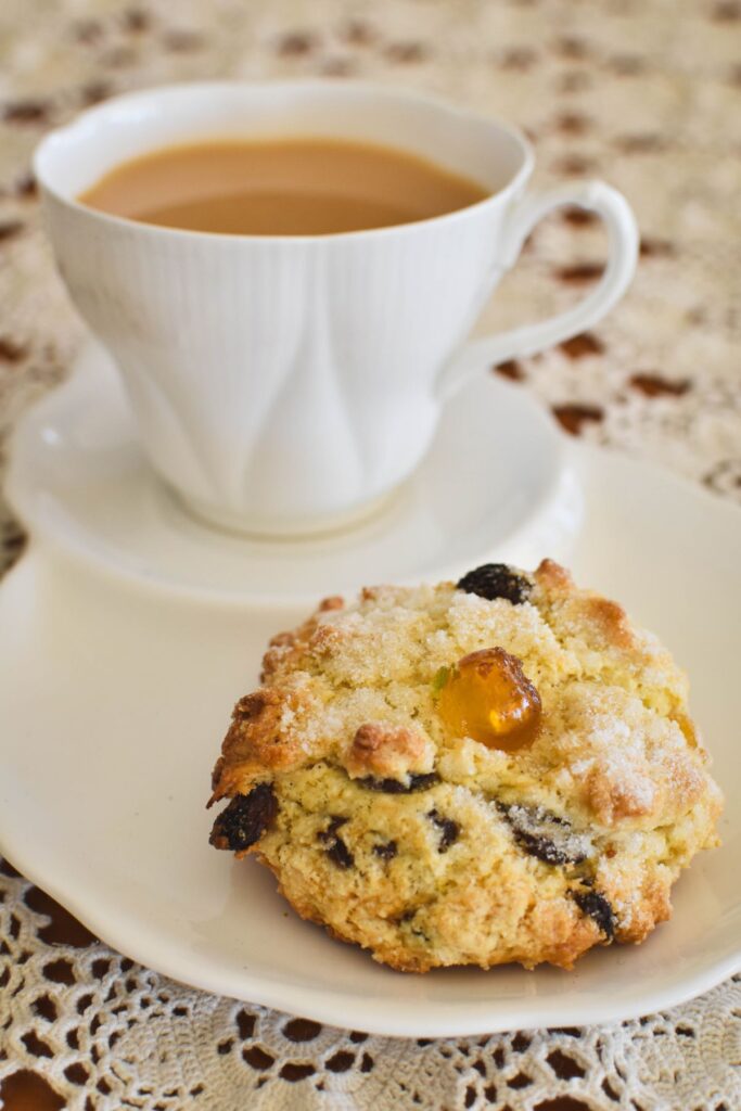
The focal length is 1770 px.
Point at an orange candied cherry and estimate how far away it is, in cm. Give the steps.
Pixel: (489, 700)
Opposite edges: (442, 668), (535, 735)
Apparent span = √((535 − 442)² + (735 − 668)²) = 115 px
Actual span ≈ 1.5 cm
Depth = focal length × actual span / apparent span = 1770 × 1.5 / 115 = 23.1 cm
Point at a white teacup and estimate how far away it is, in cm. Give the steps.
Pixel: (303, 313)
Opposite edges: (85, 317), (631, 272)
Apparent span = √((631 − 85)² + (317 − 272)²) = 548 px
Actual span ≈ 9.4 cm
Depth = focal length × actual span / apparent span = 1770 × 9.4 / 548 = 30.4 cm
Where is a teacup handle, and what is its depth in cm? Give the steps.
Pixel: (571, 317)
Opposite edges: (445, 399), (622, 196)
Apparent span = √((622 − 445)² + (399 − 196)²) = 269 px
Actual span ≈ 4.7 cm
Depth = focal length × actual span / apparent span = 1770 × 4.7 / 269 = 30.9 cm
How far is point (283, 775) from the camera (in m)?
0.235
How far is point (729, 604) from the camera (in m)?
0.285
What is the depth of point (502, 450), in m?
0.331
